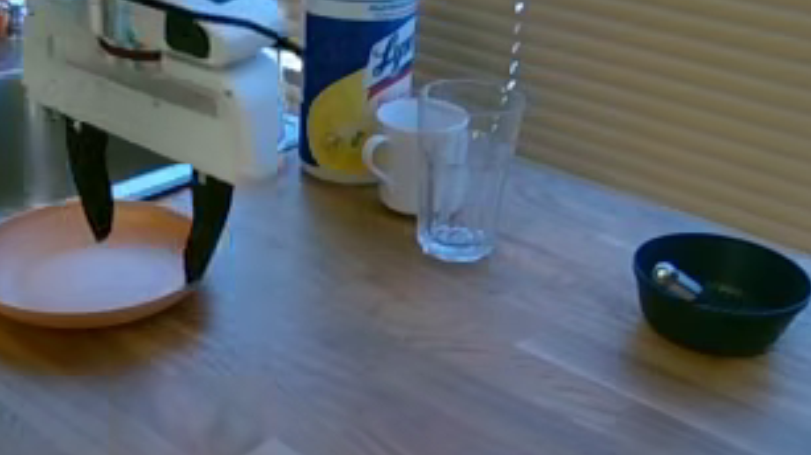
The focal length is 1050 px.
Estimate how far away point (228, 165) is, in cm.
63.7
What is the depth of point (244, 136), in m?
0.614
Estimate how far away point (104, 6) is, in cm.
60.1
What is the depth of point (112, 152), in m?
0.730
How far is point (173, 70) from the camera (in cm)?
62.1
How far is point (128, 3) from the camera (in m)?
0.594
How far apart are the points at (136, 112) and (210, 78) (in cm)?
7.9
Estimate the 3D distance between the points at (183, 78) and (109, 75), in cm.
6.3
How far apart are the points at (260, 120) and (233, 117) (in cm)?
1.6
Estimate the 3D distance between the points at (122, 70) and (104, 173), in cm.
9.6
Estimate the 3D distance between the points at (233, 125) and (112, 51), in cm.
8.9
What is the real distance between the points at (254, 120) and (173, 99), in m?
0.063
